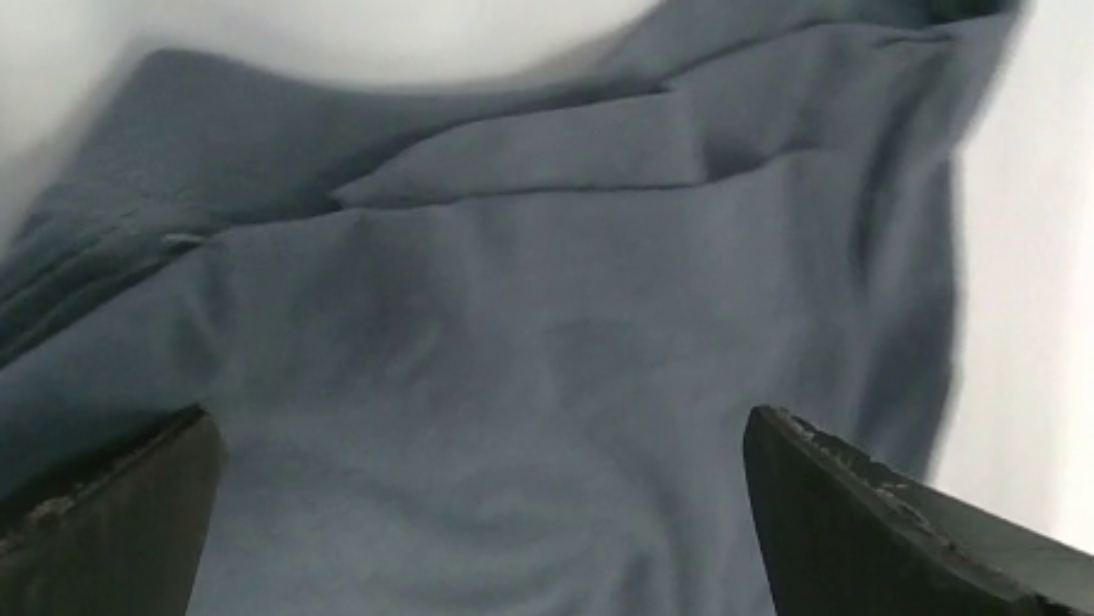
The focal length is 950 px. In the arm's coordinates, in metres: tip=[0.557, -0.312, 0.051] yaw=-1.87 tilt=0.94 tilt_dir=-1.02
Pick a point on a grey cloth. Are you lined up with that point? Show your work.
Grey cloth: pixel (481, 329)
Spot straight below the gripper: (406, 396)
Offset right in the image ≈ 0.018 m
Offset up in the image ≈ 0.009 m
Image right, in the arm's axes = (cos(yaw), sin(yaw)) = (cos(-1.87), sin(-1.87)) = (-0.295, -0.956)
Image up, in the arm's axes = (-sin(yaw), cos(yaw)) = (0.956, -0.295)
Move = offset right × image right + offset up × image up = 0.018 × (-0.295, -0.956) + 0.009 × (0.956, -0.295) = (0.003, -0.020) m
Target = tip + move = (0.557, -0.312) + (0.003, -0.020) = (0.560, -0.332) m
Length of the move = √(0.003² + (-0.020)²) = 0.02022 m
Lined up (within 0.02 m)? 0.02022 ≥ 0.02, so no
